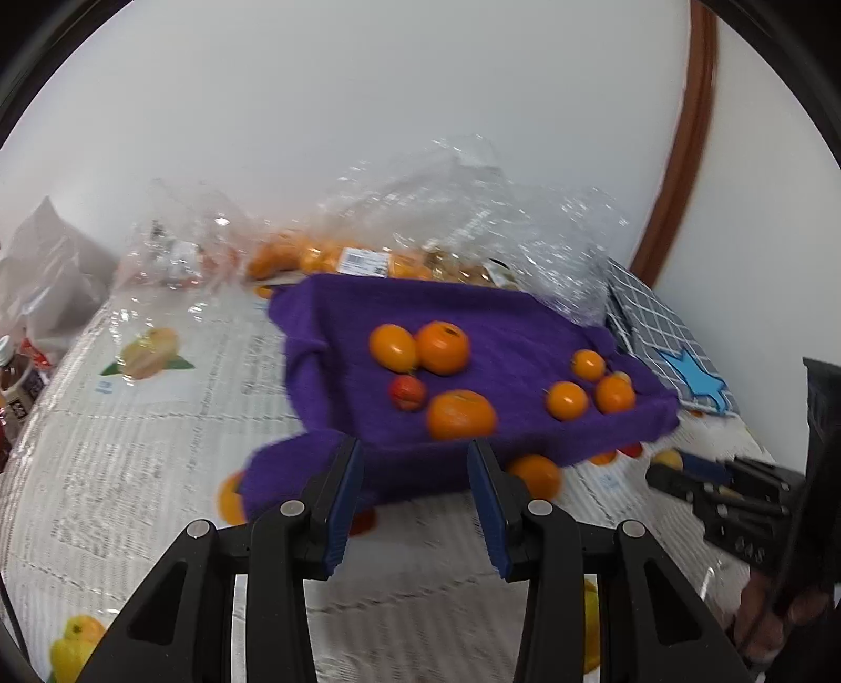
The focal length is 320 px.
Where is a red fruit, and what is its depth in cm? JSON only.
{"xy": [407, 392], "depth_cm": 20.7}
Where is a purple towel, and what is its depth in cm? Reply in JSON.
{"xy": [524, 344], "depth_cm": 32.1}
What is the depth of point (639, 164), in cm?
46.0
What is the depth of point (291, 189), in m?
0.37
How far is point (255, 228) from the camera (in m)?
0.32
